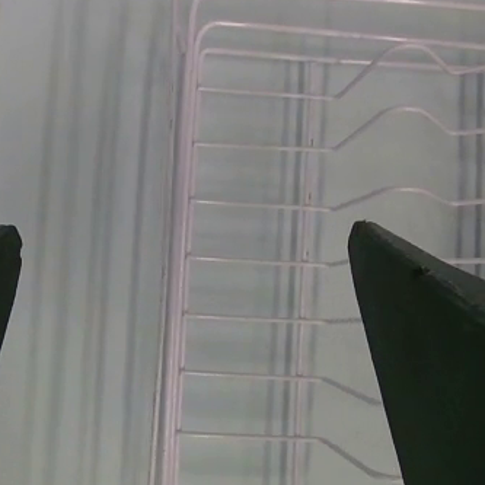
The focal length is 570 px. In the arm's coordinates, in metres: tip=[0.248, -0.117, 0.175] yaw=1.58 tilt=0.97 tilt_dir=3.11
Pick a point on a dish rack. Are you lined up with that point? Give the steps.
Dish rack: pixel (351, 80)
Where the gripper would land if it went straight down: (168, 227)
Error right in the image ≈ 0.107 m
Error up in the image ≈ 0.084 m
Image right, in the arm's axes = (cos(yaw), sin(yaw)) = (cos(1.58), sin(1.58)) = (-0.009, 1.000)
Image up, in the arm's axes = (-sin(yaw), cos(yaw)) = (-1.000, -0.009)
Move = error right * image right + error up * image up = 0.107 * (-0.009, 1.000) + 0.084 * (-1.000, -0.009) = (-0.085, 0.106) m
Target = tip + move = (0.248, -0.117) + (-0.085, 0.106) = (0.163, -0.011) m
Length of the move = sqrt((-0.085)^2 + 0.106^2) = 0.136 m
Lined up (within 0.02 m)? 0.136 >= 0.02, so no
